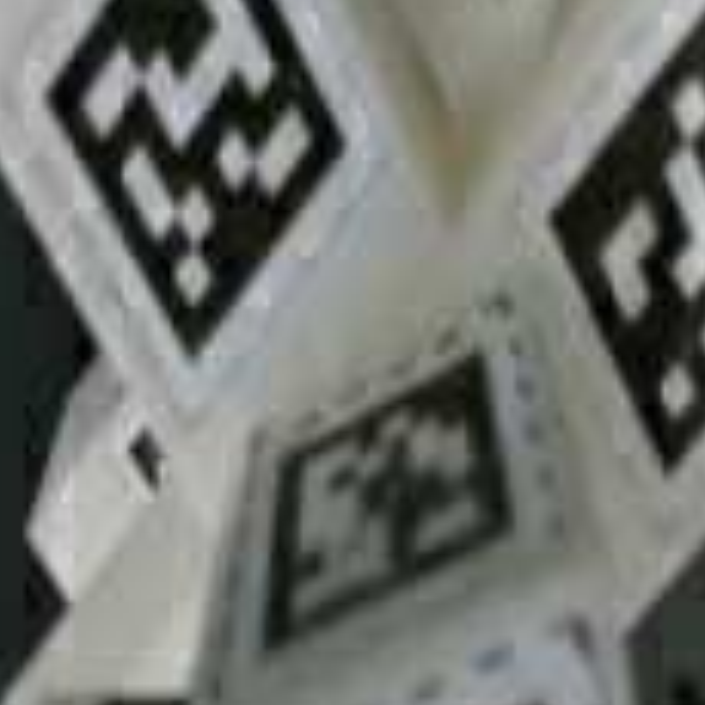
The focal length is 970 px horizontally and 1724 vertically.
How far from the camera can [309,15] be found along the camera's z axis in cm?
8.9

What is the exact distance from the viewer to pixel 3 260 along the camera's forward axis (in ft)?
0.646

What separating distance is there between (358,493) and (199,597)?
46 mm

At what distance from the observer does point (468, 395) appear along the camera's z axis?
8.2 cm

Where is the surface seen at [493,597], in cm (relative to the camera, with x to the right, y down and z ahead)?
(1.0, 1.0, 6.8)

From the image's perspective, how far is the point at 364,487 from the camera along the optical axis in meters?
0.076

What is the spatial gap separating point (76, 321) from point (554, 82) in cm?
13.3

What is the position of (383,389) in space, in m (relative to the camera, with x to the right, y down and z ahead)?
(0.003, 0.002, 0.092)

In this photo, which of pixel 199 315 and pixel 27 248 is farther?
pixel 27 248

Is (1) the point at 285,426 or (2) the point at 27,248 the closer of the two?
(1) the point at 285,426

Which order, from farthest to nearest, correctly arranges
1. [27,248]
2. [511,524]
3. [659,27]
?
1. [27,248]
2. [659,27]
3. [511,524]

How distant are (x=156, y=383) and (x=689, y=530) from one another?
0.055 meters

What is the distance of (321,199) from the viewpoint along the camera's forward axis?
3.65 inches

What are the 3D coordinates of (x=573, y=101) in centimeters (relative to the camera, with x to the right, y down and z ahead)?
(2.1, -1.3, 9.0)

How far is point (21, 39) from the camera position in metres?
0.089

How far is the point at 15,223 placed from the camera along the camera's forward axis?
19.5cm

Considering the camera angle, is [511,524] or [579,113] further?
[579,113]

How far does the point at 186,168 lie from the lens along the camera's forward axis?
9.2 centimetres

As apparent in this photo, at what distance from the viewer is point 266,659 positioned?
0.218 feet

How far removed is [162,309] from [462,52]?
3.3 centimetres

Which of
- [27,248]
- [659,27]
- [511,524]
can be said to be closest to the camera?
[511,524]

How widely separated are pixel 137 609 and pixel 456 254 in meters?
0.052

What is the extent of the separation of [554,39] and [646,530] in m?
0.030
